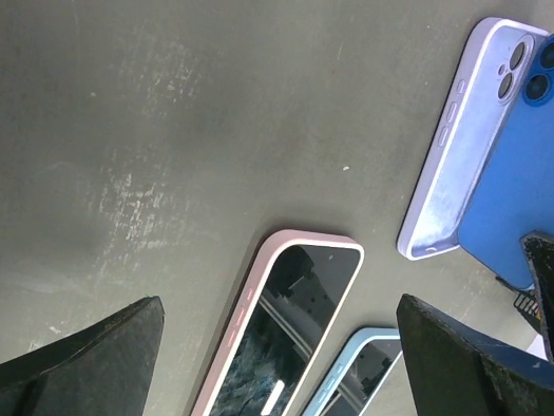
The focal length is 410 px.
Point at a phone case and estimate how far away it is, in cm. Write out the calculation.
Location: (473, 116)
Edge pixels: (413, 259), (514, 21)
Span in pixels = sqrt((514 - 413)^2 + (259 - 21)^2) = 259 px
Actual span ≈ 15.2 cm
Distance = focal length * actual span / span in pixels = 410 * 15.2 / 259 = 24.1 cm
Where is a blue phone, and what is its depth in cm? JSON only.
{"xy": [362, 366], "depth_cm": 33.2}
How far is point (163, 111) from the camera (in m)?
0.147
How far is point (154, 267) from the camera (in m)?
0.179
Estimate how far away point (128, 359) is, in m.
0.118
